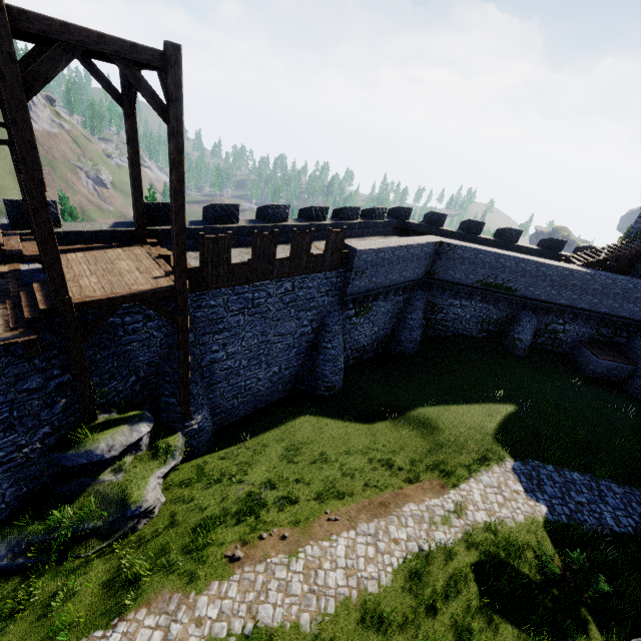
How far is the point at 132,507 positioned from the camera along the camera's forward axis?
10.2m

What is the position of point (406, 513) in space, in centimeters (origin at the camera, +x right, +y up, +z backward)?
(315, -710, -1180)

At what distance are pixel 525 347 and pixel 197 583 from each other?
79.7ft

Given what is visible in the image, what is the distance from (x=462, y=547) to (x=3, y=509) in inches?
558

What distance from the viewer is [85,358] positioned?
30.2 feet

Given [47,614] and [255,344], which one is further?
[255,344]

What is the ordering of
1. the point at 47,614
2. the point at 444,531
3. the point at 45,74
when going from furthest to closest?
1. the point at 444,531
2. the point at 47,614
3. the point at 45,74

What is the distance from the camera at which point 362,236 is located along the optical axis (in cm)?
2211

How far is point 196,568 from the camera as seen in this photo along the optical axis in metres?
9.33

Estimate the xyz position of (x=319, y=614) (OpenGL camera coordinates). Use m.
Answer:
(-0.01, -8.03, -8.75)

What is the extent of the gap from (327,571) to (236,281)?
10238mm

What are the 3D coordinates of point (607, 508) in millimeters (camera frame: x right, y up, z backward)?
(12059, -7892, -13469)

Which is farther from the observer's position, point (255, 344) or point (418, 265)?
point (418, 265)

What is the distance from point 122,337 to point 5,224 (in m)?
5.41

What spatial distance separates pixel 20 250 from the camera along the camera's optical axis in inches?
345

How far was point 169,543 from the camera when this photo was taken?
33.6 feet

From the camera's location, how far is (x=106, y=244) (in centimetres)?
1169

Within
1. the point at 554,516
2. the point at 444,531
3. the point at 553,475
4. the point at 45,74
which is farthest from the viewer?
the point at 553,475

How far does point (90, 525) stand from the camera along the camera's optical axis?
9.91 meters

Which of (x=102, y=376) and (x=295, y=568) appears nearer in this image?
(x=295, y=568)

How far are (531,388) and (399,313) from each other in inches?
377

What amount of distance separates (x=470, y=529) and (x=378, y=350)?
13.8 meters

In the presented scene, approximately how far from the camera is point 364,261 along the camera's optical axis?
664 inches
